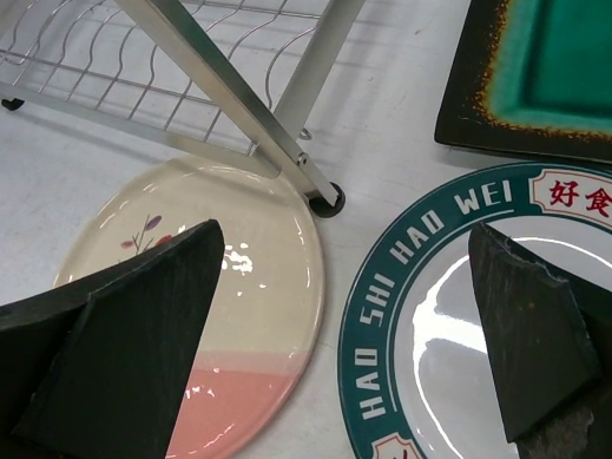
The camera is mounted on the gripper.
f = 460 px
Input: Would the white teal-rimmed plate located at (415, 376) appear on the right or left if this photo were shown mirrored?
Output: left
Input: Turning the photo upside down by flipping it top to bottom, on which side would the white teal-rimmed plate located at (415, 376) appear, right or left?
Output: right
